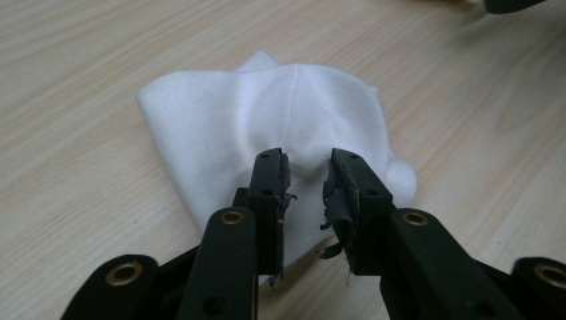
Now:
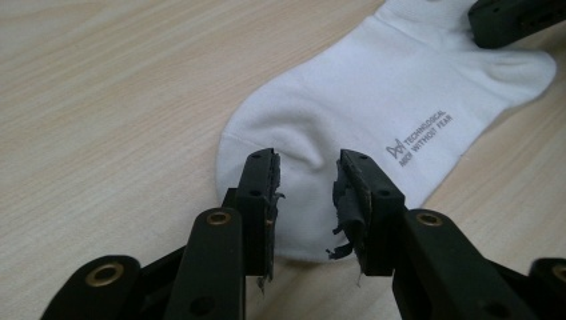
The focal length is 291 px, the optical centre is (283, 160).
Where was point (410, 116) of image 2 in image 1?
hidden
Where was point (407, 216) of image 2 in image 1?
on the gripper
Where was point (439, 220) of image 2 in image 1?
on the gripper
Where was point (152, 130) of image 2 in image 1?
[32, 250]
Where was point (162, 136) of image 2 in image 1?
[42, 258]
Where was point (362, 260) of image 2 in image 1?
on the gripper
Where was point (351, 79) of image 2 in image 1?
hidden
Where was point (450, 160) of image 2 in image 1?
hidden
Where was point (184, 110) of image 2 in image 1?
[74, 218]
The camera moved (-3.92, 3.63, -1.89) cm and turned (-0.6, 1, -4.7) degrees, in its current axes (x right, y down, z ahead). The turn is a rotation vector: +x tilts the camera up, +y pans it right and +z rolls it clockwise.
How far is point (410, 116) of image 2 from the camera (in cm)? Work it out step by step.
In image 1: hidden, so can't triangulate
Depth ≈ 13.6 cm
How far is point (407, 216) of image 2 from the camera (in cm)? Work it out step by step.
In image 1: it moves with the camera, so can't triangulate
Depth ≈ 6.9 cm
